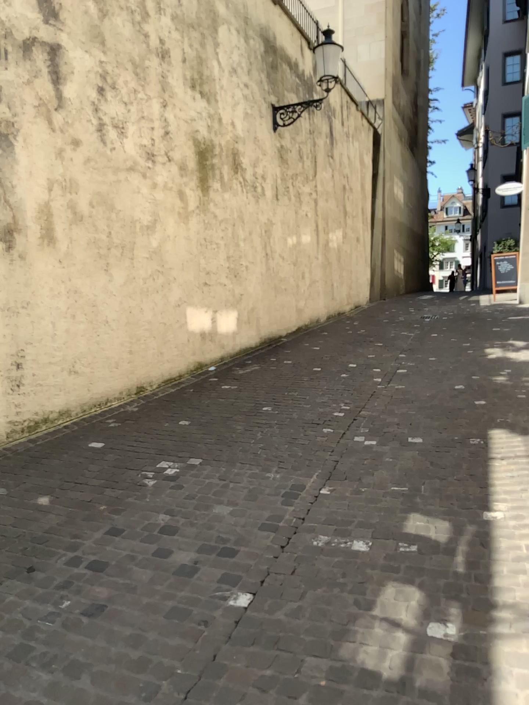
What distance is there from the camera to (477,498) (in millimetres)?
3400

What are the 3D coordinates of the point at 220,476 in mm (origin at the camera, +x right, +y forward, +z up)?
(-309, 3977, -861)

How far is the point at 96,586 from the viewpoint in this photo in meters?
2.65

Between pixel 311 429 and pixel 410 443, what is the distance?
0.87 metres

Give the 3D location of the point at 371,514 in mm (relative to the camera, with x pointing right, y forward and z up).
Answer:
(605, 3314, -937)

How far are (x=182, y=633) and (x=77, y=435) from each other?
9.10 feet

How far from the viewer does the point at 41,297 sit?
4.97 meters

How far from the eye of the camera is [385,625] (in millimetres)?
2320

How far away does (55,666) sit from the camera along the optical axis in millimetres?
2154

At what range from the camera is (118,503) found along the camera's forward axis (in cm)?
352

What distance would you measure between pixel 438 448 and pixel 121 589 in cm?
260

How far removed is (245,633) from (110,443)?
257 centimetres

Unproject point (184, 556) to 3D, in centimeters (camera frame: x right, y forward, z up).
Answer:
(-41, 294, -104)

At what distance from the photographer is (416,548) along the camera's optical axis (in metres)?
2.89

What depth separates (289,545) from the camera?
9.97ft

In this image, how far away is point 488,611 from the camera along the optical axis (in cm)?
236

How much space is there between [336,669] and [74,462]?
267 cm

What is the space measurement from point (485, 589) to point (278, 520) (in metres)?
1.20
